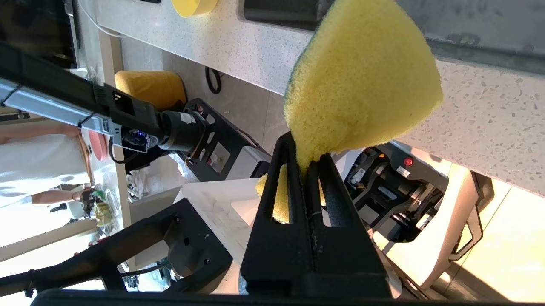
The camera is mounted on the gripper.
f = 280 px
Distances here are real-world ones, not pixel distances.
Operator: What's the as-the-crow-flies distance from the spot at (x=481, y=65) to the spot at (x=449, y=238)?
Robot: Roughly 84.4 centimeters.
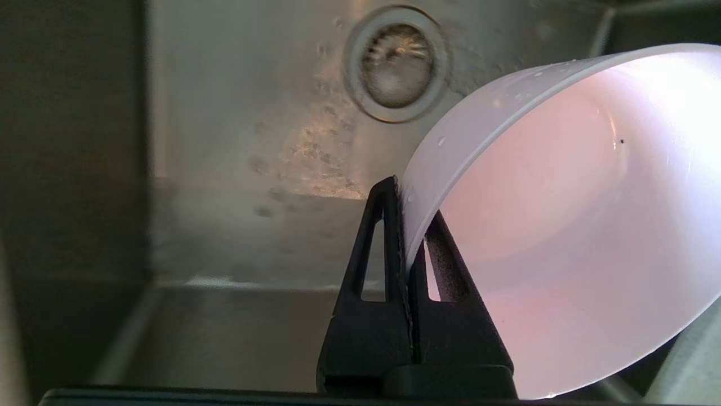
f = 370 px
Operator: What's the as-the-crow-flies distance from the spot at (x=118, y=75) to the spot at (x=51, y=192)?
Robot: Roughly 12.3 centimeters.
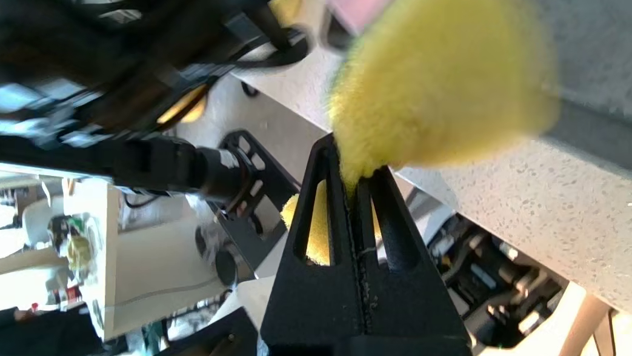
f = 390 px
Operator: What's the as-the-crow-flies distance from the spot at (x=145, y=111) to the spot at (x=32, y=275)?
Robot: Roughly 414.3 centimeters.
